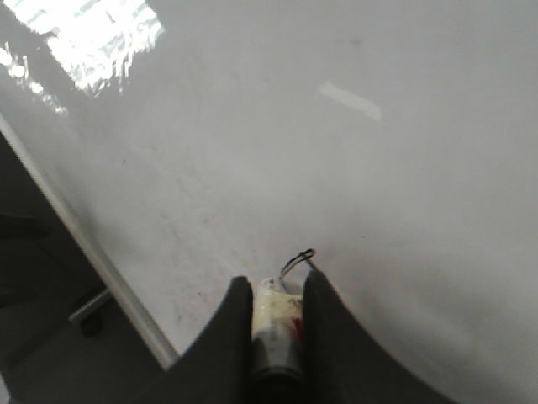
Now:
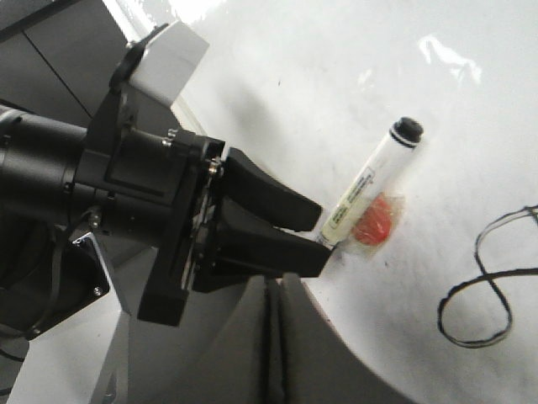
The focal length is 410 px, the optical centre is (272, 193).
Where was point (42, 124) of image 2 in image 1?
moved
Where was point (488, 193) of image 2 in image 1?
[276, 247]
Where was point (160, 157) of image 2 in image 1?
moved
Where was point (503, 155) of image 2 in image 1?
[280, 214]
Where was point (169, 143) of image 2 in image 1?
moved
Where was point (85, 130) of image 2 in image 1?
moved
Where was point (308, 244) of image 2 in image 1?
moved
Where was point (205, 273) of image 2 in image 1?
moved
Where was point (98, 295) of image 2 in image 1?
out of view
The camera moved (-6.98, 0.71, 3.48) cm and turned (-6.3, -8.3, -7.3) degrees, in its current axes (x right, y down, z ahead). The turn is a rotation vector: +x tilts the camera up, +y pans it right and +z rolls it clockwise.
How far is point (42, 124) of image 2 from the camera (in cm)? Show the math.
Same point in image 1: it moved, so can't triangulate
Depth ≈ 22.0 cm
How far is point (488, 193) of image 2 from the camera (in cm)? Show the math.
Same point in image 1: (276, 247)
Lens distortion: small
Without the rotation = (276, 247) rotated by (6.3, 8.3, 7.3) degrees = (331, 206)
Parallax in x = 331 − 488 = -157 px
Pixels from centre = 331 − 272 = 59 px
Depth = (focal length × move right − pixels from centre × move ahead) ÷ parallax = (410 × (-6.98) − 59 × 3.48) ÷ (-157) = (-2861.8 − 205.32) ÷ (-157) = -3067.12 ÷ (-157) = 19.5 cm
